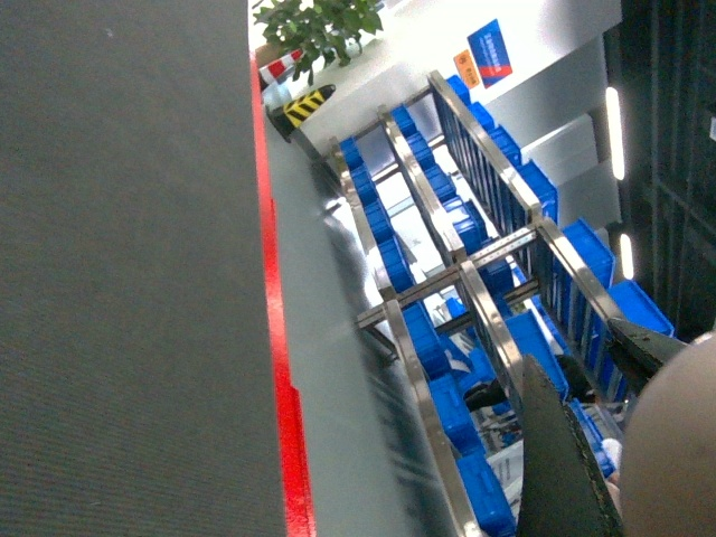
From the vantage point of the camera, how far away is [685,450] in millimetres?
68

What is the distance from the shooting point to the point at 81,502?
206 mm

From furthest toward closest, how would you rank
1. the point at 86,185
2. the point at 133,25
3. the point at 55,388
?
the point at 133,25, the point at 86,185, the point at 55,388

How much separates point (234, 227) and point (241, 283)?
7.6 cm

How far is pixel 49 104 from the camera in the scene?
0.31 metres

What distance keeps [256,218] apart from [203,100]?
0.17 m

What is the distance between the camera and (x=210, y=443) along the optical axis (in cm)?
28.6

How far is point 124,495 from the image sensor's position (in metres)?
0.22

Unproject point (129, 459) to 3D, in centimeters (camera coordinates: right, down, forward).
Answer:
(-12.4, 9.5, 23.4)

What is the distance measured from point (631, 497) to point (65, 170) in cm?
34.2

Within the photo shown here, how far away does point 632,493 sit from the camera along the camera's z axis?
0.07 metres

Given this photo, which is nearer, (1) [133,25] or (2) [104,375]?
(2) [104,375]

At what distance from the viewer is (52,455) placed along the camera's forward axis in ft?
0.67

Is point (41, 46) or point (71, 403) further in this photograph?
point (41, 46)

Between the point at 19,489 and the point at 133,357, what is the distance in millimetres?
89

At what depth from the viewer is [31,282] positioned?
0.24 metres

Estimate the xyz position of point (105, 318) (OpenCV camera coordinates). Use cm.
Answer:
(-15.4, 2.3, 26.4)
